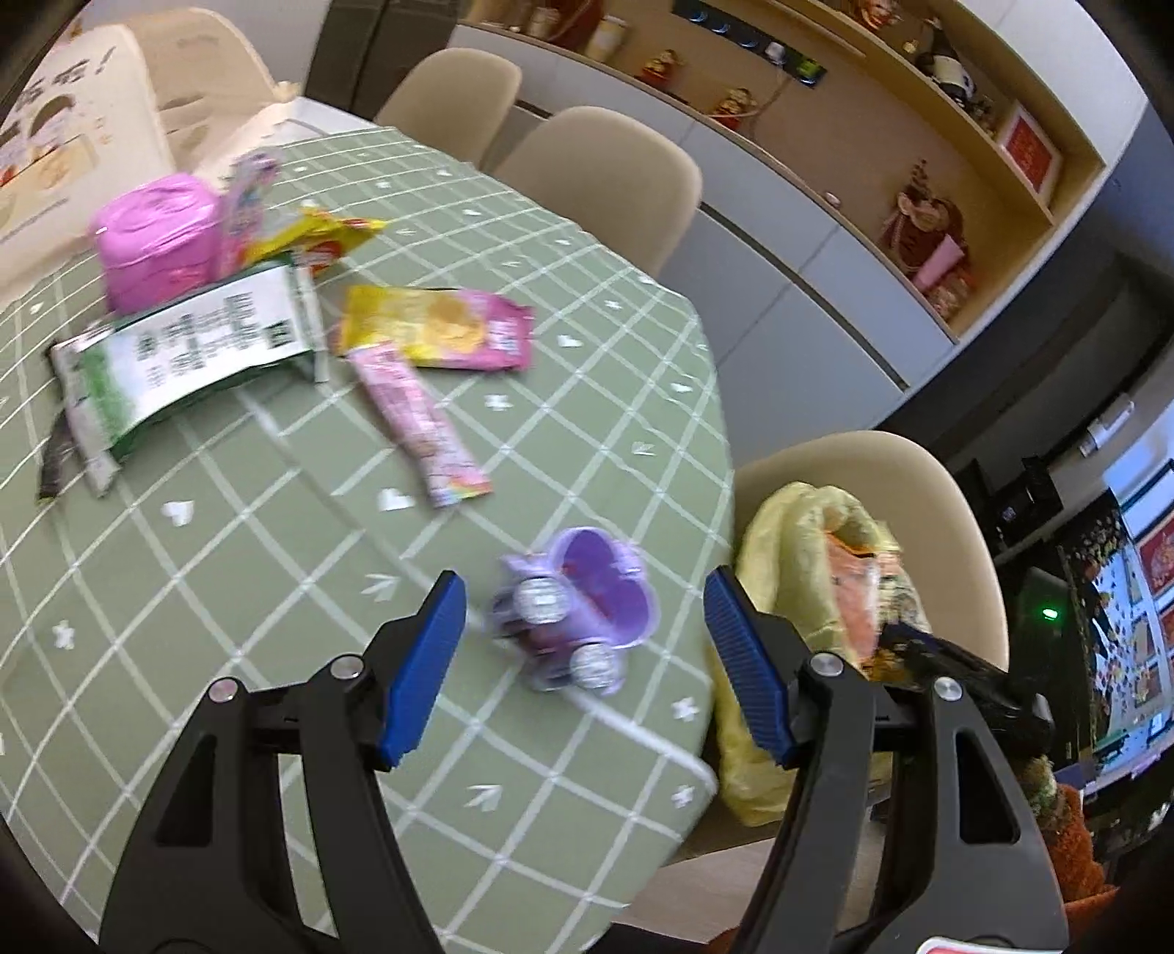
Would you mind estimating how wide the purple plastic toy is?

2.9 inches, roughly.

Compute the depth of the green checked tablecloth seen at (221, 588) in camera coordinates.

That's 5.9 inches.

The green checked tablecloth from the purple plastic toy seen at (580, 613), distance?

I'd say 6.5 inches.

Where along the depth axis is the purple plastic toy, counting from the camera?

Close to 7.0 inches.

